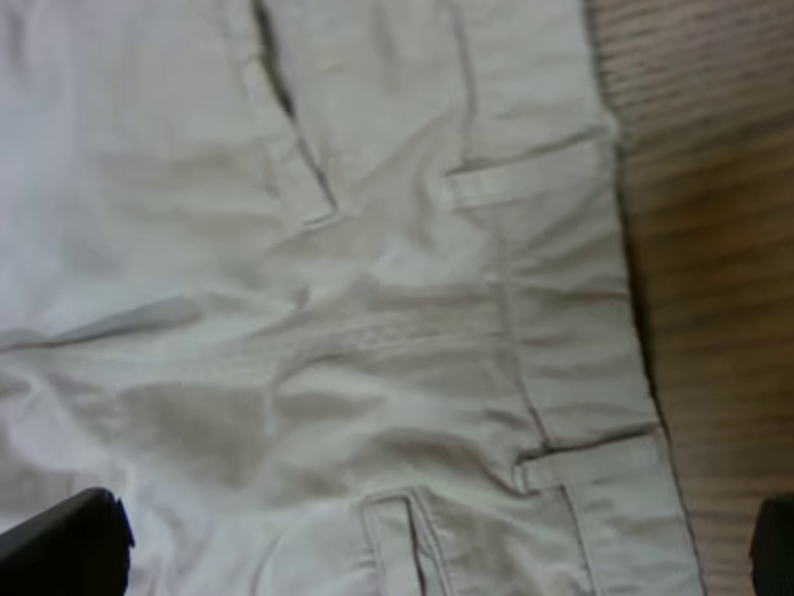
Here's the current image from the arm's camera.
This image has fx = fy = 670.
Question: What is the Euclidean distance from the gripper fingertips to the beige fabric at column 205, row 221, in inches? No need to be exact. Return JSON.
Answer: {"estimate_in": 8}

